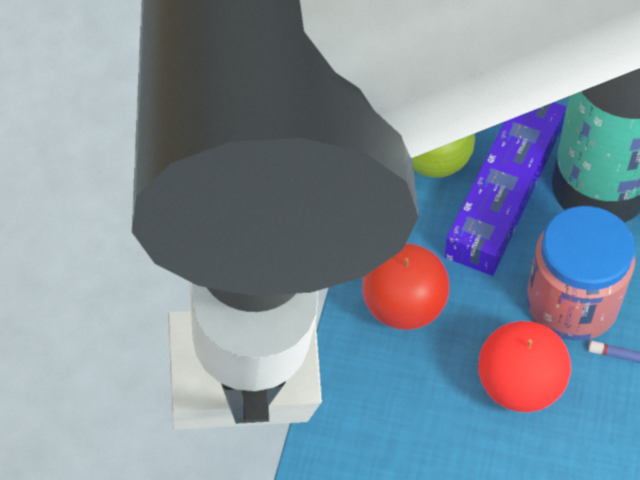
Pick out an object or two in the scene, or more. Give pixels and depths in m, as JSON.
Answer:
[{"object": "box", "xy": [504, 188], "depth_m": 1.072}]

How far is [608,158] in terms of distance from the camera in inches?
39.59

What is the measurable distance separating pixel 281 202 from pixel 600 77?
11.6cm

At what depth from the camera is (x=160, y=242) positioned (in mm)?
433

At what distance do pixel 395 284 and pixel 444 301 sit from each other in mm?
48

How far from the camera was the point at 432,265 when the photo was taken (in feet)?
3.285

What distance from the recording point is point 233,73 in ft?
1.314

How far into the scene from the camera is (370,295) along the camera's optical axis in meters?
1.005

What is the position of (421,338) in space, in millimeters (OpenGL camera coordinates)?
(86, -84, -1035)

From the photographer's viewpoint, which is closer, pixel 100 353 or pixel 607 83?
pixel 607 83

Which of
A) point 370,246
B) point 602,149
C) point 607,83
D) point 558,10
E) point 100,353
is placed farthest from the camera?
point 100,353

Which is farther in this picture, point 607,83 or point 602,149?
point 602,149

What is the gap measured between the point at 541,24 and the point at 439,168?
698 millimetres

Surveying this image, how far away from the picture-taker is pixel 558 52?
39.5 centimetres

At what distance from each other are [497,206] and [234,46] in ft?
2.237

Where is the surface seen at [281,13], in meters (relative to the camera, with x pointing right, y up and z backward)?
(-0.013, 0.077, -0.414)

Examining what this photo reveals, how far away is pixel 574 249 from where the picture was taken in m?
0.963

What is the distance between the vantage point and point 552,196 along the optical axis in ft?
3.634
